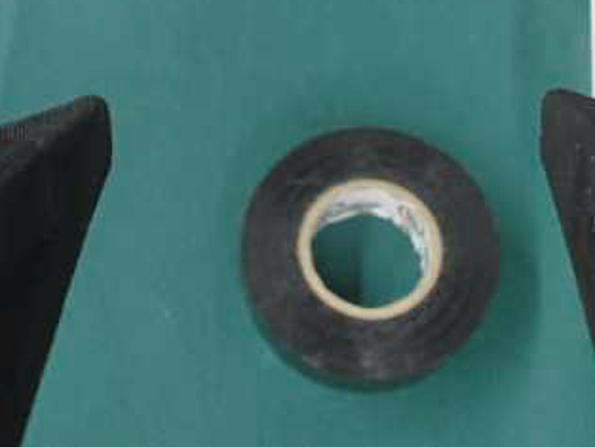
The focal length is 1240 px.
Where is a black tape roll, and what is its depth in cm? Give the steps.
Pixel: (358, 170)
Edges: (369, 128), (369, 385)
Apparent span = 385 − 128 = 257 px
True span ≈ 6.6 cm
Depth = focal length × true span / apparent span = 1240 × 6.6 / 257 = 31.8 cm
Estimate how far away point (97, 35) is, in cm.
34.4
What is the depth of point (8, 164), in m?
0.124
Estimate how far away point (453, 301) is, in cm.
30.7
